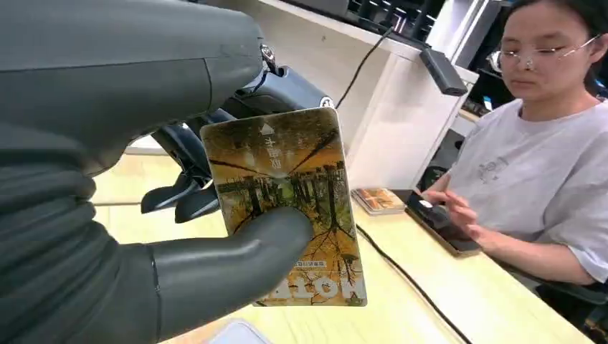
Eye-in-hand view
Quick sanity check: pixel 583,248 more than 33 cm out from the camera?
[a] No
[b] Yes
b
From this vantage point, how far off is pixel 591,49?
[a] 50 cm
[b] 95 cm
a
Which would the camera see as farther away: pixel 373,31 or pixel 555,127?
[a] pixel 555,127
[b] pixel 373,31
a
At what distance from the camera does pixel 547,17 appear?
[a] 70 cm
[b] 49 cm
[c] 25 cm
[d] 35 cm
b
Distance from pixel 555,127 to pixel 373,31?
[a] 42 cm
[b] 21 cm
a
